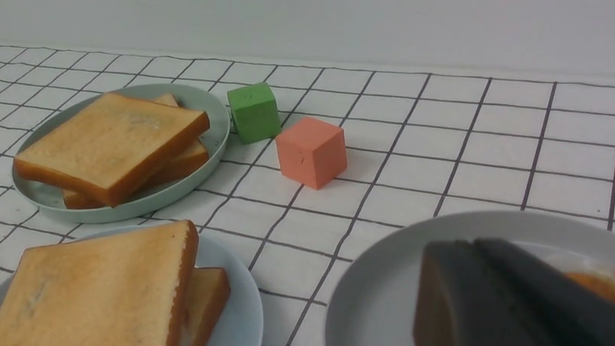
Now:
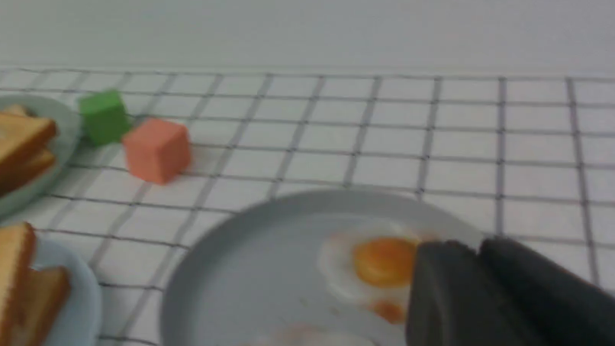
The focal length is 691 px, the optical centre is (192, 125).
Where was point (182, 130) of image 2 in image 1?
[339, 132]
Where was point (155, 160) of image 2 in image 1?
[310, 163]
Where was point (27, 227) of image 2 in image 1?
[189, 225]
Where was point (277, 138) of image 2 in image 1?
[441, 147]
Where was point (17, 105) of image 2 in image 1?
[168, 94]
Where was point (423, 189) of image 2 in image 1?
[613, 219]
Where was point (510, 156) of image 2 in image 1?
out of view
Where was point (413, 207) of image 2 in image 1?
[606, 240]
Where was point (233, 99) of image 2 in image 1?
[391, 101]
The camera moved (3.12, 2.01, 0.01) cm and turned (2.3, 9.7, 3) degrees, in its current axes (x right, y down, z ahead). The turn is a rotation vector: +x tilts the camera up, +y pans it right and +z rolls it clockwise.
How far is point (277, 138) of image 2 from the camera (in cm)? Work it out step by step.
Same point in image 1: (441, 147)
Lens distortion: small
Corrected for the turn = (441, 147) rotated by (-2.3, -9.7, -3) degrees = (317, 164)
Shift in x = 317 - 277 = 40 px
Pixels from centre = 317 - 192 = 125 px
Depth = (focal length * move right - pixels from centre * move ahead) / shift = (691 * 3.12 - 125 * 0.01) / 40 = (2155.92 - 1.25) / 40 = 2154.67 / 40 = 53.9 cm
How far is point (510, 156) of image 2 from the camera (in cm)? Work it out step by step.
Same point in image 1: out of view, so can't triangulate
Depth ≈ 47.4 cm
